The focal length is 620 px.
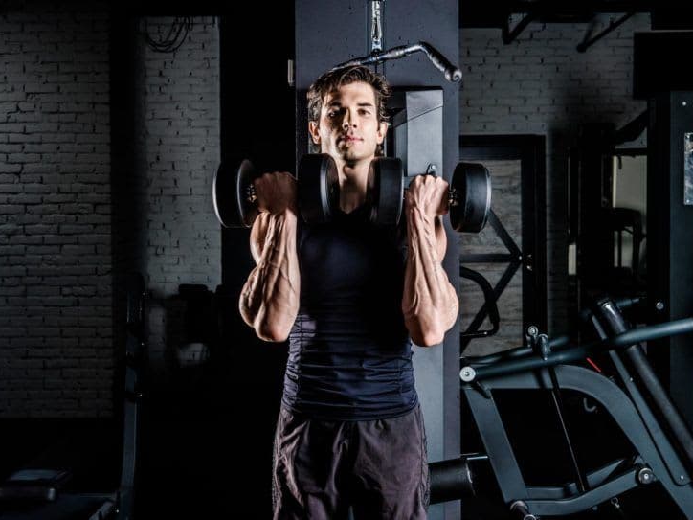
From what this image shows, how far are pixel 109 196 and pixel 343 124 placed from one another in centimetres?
326

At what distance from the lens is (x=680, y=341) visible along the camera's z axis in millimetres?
2903

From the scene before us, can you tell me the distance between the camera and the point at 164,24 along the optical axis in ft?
17.3

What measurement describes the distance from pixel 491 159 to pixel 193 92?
265cm

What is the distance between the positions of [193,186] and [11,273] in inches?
62.6

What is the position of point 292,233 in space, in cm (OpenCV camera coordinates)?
(-13, -6, 149)

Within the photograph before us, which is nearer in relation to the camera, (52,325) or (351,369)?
(351,369)

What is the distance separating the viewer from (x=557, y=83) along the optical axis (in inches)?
213

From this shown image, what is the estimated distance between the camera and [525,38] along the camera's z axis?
17.8ft

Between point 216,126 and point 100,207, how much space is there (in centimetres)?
135

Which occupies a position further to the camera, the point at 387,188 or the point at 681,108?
the point at 681,108

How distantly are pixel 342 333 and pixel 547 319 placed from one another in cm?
438

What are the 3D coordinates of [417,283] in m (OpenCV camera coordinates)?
(0.17, 0.06, 1.45)

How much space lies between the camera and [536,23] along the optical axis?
17.7 ft

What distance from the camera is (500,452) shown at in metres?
2.49

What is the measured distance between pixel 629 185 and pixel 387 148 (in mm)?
3802

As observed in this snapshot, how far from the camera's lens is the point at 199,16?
5.25 metres

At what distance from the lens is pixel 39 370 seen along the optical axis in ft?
14.4

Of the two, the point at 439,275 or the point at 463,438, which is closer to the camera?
the point at 439,275

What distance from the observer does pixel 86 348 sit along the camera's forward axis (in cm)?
442

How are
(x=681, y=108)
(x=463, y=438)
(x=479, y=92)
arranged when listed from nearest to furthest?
(x=681, y=108) → (x=463, y=438) → (x=479, y=92)

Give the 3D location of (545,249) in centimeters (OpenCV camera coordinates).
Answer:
(174, -9, 542)

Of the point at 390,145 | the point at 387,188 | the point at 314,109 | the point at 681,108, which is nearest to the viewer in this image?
the point at 387,188
